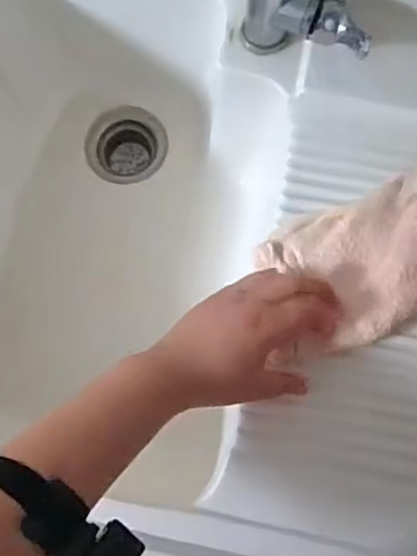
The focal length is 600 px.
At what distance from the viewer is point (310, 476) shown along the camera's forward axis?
52.3cm

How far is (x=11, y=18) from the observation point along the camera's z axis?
671mm

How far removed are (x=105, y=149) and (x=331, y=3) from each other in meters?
0.394

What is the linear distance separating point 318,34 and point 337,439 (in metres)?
0.365

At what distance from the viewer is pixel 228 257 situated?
2.523ft

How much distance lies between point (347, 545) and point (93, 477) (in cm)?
24.5

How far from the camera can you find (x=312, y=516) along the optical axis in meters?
0.515

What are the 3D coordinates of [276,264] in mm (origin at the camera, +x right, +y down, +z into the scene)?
(62, -12, 548)

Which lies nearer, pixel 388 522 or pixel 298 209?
pixel 388 522

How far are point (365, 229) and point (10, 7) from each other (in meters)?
0.459

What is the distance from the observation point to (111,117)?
2.662ft

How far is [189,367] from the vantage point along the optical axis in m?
0.440

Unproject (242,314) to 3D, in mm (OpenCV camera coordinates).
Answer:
(27, 29, 471)

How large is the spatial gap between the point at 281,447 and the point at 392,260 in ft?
0.622

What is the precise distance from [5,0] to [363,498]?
2.048 feet

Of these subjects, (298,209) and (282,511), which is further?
(298,209)

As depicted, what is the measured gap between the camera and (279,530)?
20.18 inches

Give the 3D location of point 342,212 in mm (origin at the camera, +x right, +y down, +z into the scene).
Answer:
(122, -60, 551)

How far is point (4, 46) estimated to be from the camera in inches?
26.63

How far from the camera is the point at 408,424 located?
1.703 ft
